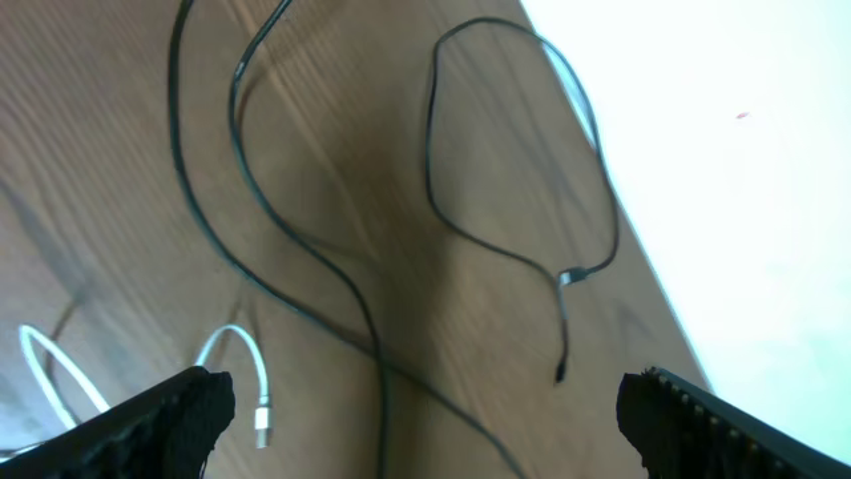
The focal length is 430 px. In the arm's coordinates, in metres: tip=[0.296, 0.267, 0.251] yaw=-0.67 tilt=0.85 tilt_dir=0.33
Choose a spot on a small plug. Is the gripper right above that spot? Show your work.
Small plug: pixel (263, 411)
Where the gripper would land: (237, 355)
Error right in the image ≈ 0.022 m
Error up in the image ≈ -0.040 m
Image right, in the arm's axes = (cos(yaw), sin(yaw)) = (cos(-0.67), sin(-0.67)) = (0.784, -0.621)
Image up, in the arm's axes = (-sin(yaw), cos(yaw)) = (0.621, 0.784)
Move = error right × image right + error up × image up = 0.022 × (0.784, -0.621) + (-0.040) × (0.621, 0.784) = (-0.008, -0.045) m
Target = tip + move = (0.296, 0.267) + (-0.008, -0.045) = (0.288, 0.222) m
Length of the move = √((-0.008)² + (-0.045)²) = 0.046 m
Lined up (within 0.02 m)? 0.046 ≥ 0.02, so no
